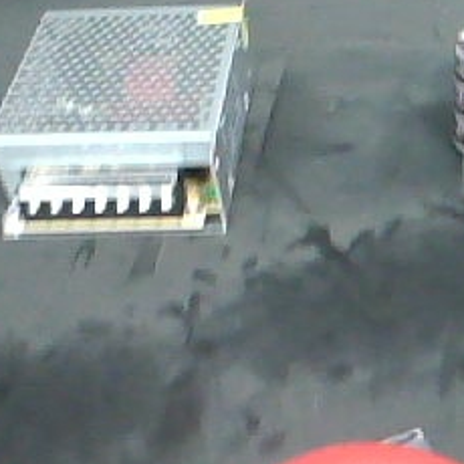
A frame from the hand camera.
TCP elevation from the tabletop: 17.2 cm.
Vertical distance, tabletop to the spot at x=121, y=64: 3.8 cm.
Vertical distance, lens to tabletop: 27.9 cm.
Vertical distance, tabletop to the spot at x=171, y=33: 3.9 cm.
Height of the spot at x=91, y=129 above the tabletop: 3.9 cm.
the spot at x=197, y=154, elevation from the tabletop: 3.3 cm.
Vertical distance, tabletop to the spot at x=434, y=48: 0.0 cm.
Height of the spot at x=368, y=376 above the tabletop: 0.0 cm.
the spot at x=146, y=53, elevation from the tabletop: 3.9 cm.
